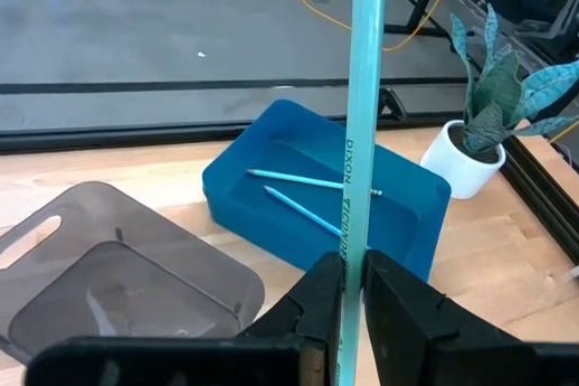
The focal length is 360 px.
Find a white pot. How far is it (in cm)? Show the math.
Location: (466, 172)
Edge pixels: (438, 134), (487, 180)
Size in pixels = √((487 − 438)² + (180 − 134)²) = 67 px
Actual size ≈ 9.7 cm
Distance = focal length × actual size ÷ size in pixels = 360 × 9.7 ÷ 67 = 52.1 cm
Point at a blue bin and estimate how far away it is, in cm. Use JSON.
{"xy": [292, 141], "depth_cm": 52.0}
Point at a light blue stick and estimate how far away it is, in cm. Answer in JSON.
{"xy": [367, 16], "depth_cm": 8.4}
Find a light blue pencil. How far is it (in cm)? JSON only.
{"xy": [257, 172], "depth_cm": 46.9}
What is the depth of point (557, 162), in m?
0.685
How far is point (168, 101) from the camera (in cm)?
186.0
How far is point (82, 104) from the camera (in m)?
1.701
